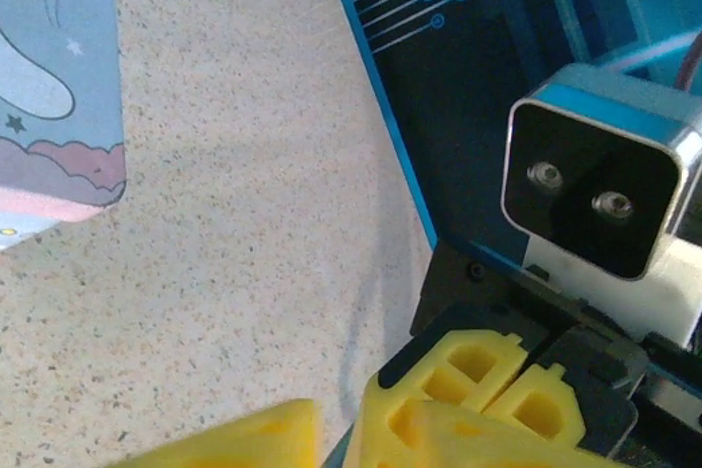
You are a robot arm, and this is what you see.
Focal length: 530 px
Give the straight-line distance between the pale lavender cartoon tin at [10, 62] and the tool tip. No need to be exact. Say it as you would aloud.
Fifteen centimetres
